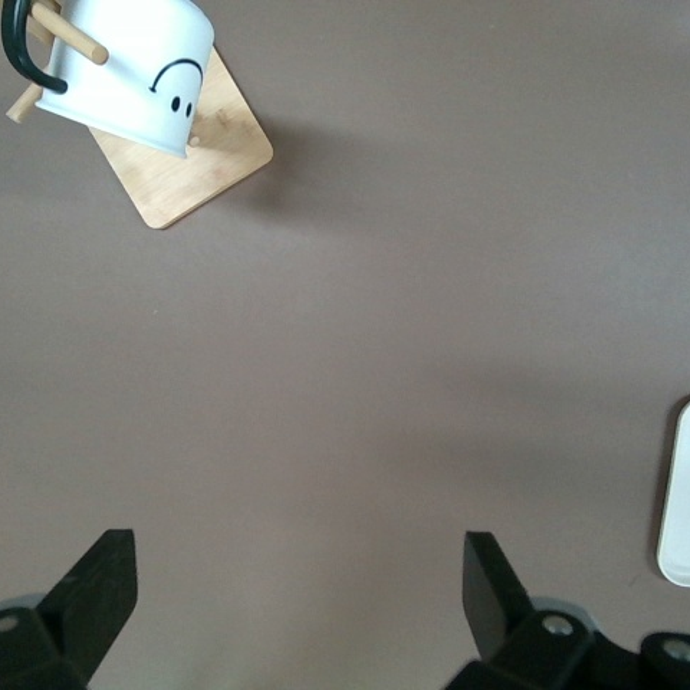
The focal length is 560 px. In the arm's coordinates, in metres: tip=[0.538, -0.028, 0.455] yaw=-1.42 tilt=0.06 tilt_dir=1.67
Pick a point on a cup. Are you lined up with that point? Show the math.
Cup: at (140, 97)
Going straight down, the gripper lands at: (349, 371)
Error right in the picture ≈ -0.113 m
Error up in the picture ≈ 0.200 m
Picture right, in the arm's axes = (cos(yaw), sin(yaw)) = (cos(-1.42), sin(-1.42)) = (0.150, -0.989)
Picture up, in the arm's axes = (-sin(yaw), cos(yaw)) = (0.989, 0.150)
Move = error right · picture right + error up · picture up = -0.113 · (0.150, -0.989) + 0.200 · (0.989, 0.150) = (0.181, 0.142) m
Target = tip + move = (0.538, -0.028) + (0.181, 0.142) = (0.719, 0.114) m
Distance to move = √(0.181² + 0.142²) = 0.230 m
Lined up (within 0.02 m)? 0.230 ≥ 0.02, so no
